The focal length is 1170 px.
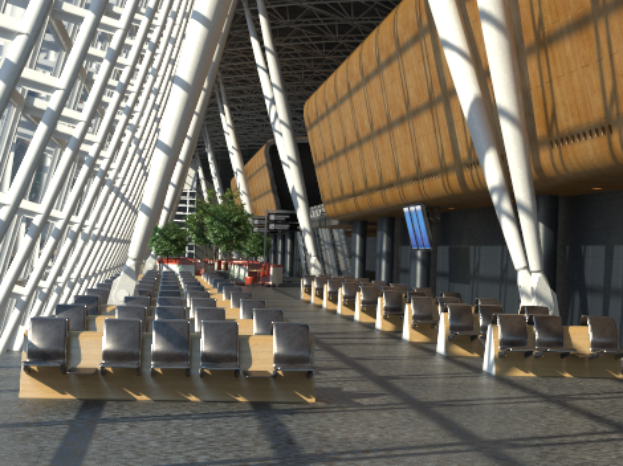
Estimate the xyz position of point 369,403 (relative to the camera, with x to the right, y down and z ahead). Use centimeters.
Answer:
(65, 192, 1316)

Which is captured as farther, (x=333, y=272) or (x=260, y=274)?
(x=333, y=272)

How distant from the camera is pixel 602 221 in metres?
23.0

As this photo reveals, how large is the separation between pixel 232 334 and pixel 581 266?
12727 millimetres

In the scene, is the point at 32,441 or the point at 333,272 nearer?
the point at 32,441

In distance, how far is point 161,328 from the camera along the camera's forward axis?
1304 centimetres

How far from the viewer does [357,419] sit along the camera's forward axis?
11.9 m

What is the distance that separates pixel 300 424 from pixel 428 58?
17.2 m

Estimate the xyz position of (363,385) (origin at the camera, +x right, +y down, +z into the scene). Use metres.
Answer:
(0.67, 1.95, 14.83)

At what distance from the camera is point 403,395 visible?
45.9 ft

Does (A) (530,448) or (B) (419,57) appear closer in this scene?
(A) (530,448)

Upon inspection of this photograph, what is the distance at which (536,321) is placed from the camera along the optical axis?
55.5 feet

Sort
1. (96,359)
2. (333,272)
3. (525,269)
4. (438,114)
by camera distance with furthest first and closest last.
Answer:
(333,272)
(438,114)
(525,269)
(96,359)

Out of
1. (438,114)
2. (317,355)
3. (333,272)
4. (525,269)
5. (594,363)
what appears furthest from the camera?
(333,272)

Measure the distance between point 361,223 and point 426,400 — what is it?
35.2 m

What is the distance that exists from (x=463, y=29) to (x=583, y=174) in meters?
4.99

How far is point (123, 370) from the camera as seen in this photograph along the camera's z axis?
12.9m

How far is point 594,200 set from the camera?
2347 centimetres

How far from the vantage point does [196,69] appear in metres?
19.9

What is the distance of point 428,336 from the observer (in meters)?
22.7

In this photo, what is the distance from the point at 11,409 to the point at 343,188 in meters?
32.4

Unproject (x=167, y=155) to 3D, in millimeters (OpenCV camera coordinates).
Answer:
(-2484, -1335, 20195)

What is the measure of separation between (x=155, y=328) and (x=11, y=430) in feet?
9.35
